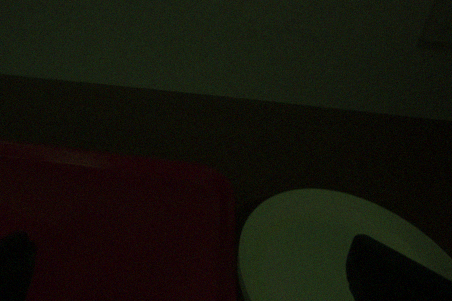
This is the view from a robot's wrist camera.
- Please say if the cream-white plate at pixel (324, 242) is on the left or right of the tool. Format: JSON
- {"value": "right"}
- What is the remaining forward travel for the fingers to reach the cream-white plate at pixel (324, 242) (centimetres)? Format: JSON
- {"value_cm": 17.1}
